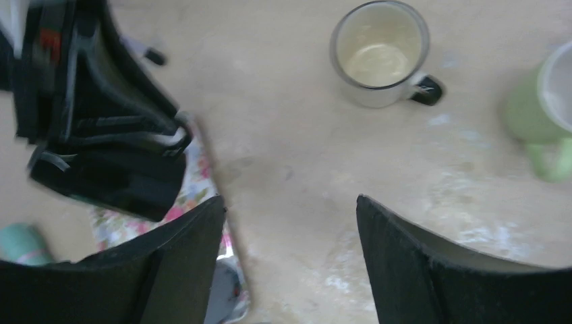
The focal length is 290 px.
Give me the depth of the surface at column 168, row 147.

25.8 centimetres.

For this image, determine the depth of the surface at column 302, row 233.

37.4 centimetres.

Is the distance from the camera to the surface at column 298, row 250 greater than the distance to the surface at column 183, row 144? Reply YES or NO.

YES.

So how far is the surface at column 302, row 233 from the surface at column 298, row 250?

2.3 centimetres.

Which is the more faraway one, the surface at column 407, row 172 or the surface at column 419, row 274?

The surface at column 407, row 172.

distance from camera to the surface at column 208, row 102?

42.1 centimetres.

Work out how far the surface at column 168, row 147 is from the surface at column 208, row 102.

18.0 centimetres.

